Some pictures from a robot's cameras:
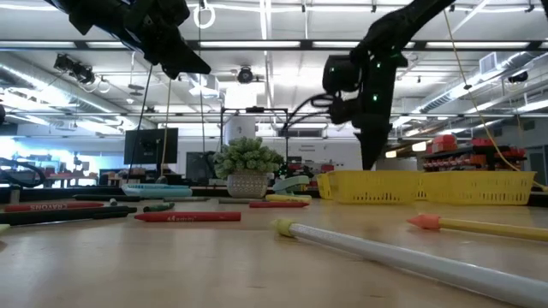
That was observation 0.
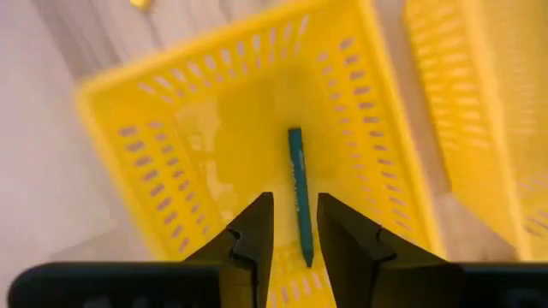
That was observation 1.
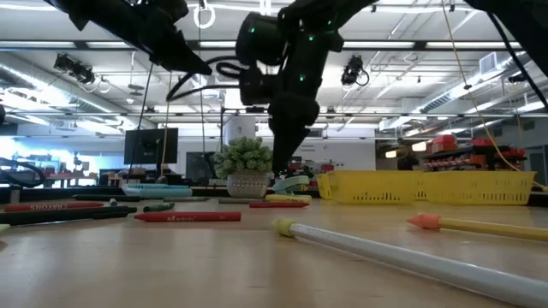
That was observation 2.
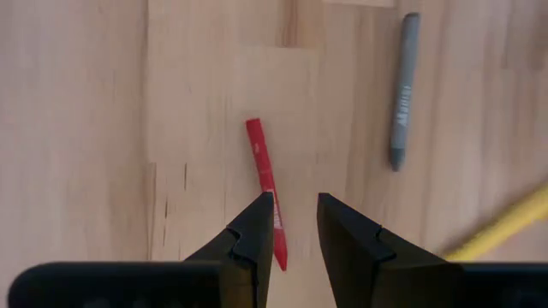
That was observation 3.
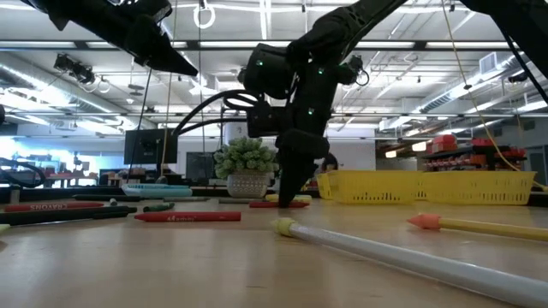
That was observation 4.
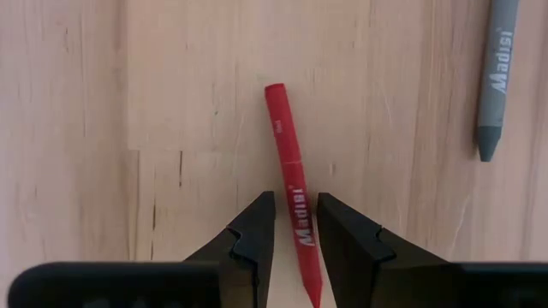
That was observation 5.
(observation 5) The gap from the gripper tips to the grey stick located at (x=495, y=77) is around 8.5 cm.
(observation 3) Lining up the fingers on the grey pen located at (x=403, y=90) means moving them 6.3 cm to the right and 3.5 cm up.
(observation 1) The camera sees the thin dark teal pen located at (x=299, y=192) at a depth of 16.1 cm.
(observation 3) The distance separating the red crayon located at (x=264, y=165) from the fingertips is 4.7 cm.
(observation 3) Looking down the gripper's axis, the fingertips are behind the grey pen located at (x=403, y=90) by 6.5 cm.
